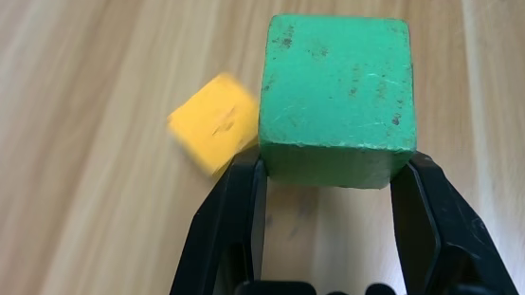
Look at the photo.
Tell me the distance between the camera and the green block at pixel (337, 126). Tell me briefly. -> Estimated at 9.1 cm.
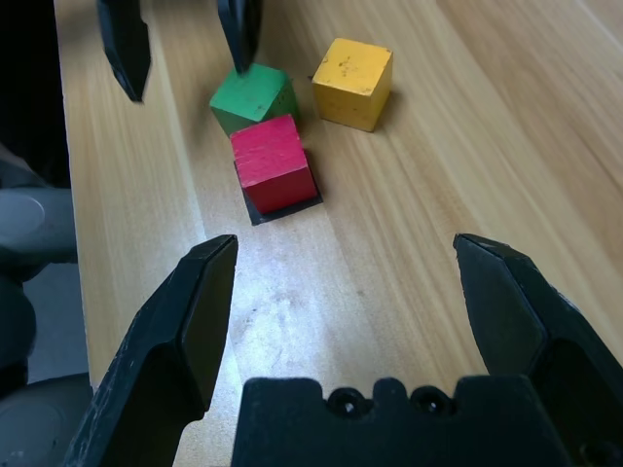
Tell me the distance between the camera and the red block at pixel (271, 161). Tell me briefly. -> Estimated at 22.1 cm.
